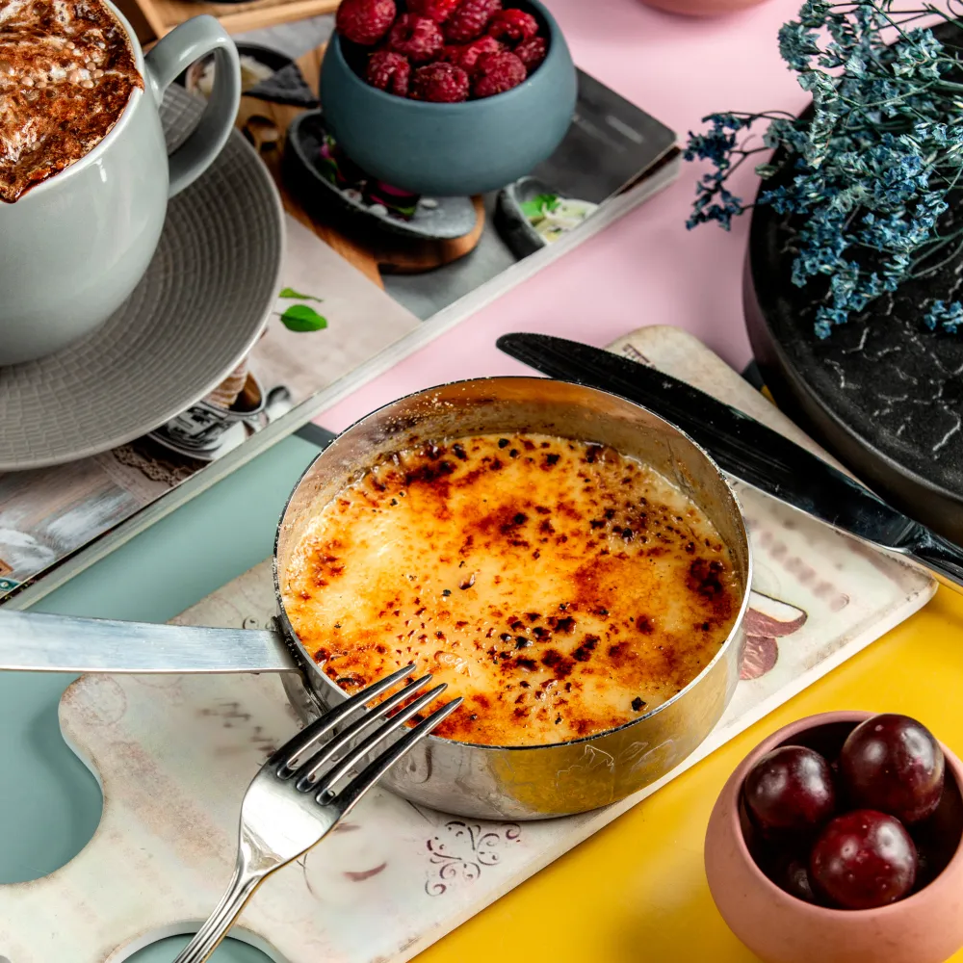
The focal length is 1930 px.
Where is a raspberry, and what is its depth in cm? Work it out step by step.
Location: (440, 83)
Edges: (412, 82), (467, 84)
Size in the image = √((467 − 412)² + (84 − 82)²) = 55 px
True size ≈ 1.7 cm
Distance from the camera = focal length × true size ÷ size in the image = 1930 × 1.7 ÷ 55 = 59.7 cm
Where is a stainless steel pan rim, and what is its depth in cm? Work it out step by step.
Location: (484, 749)
Edges: (276, 557), (739, 622)
Size in the image = √((739 − 276)² + (622 − 557)²) = 468 px
True size ≈ 11.8 cm
Distance from the camera = focal length × true size ÷ size in the image = 1930 × 11.8 ÷ 468 = 48.7 cm
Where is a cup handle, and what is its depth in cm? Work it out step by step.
Location: (220, 100)
Edges: (196, 17), (198, 175)
Size in the image = √((198 − 196)² + (175 − 17)²) = 158 px
True size ≈ 4.7 cm
Distance from the camera = focal length × true size ÷ size in the image = 1930 × 4.7 ÷ 158 = 57.4 cm
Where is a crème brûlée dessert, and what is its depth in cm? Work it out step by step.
Location: (516, 585)
Edges: (289, 565), (740, 600)
Size in the image = √((740 − 289)² + (600 − 565)²) = 452 px
True size ≈ 12.4 cm
Distance from the camera = focal length × true size ÷ size in the image = 1930 × 12.4 ÷ 452 = 52.9 cm
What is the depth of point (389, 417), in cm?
54.2
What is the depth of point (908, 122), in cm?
60.2
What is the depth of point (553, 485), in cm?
55.4
